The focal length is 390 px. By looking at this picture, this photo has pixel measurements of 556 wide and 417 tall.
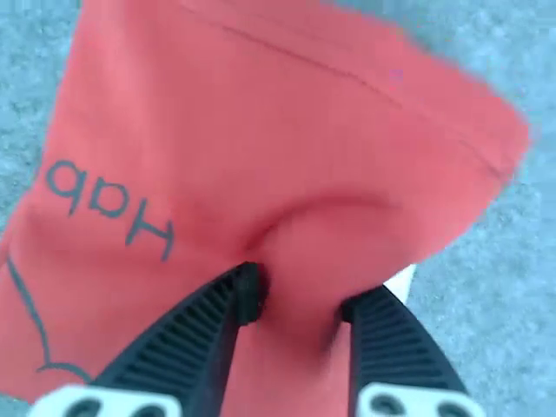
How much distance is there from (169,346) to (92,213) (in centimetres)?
7.5

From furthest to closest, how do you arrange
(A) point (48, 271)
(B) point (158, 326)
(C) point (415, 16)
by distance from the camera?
1. (C) point (415, 16)
2. (A) point (48, 271)
3. (B) point (158, 326)

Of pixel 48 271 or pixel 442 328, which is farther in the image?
pixel 442 328

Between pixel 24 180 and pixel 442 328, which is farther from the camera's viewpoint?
pixel 442 328

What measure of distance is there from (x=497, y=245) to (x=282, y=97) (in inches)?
5.53

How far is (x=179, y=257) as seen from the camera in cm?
14.9

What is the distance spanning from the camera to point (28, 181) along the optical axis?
0.163 m

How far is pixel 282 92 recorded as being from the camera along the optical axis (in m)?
0.147

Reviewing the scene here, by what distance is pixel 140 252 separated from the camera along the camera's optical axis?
0.147 meters

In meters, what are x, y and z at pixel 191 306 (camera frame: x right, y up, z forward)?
(-0.025, -0.026, 0.106)

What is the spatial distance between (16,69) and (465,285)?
231mm

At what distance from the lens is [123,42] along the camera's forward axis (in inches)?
5.53

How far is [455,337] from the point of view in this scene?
7.98 inches

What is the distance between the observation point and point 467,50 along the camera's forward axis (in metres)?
0.199

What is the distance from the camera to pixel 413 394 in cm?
7.5

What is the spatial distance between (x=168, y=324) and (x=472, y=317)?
0.167 meters

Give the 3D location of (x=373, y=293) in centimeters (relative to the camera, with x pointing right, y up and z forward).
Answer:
(2.6, -2.5, 11.6)

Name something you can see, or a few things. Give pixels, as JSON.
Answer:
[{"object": "red shirt", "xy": [261, 130]}]
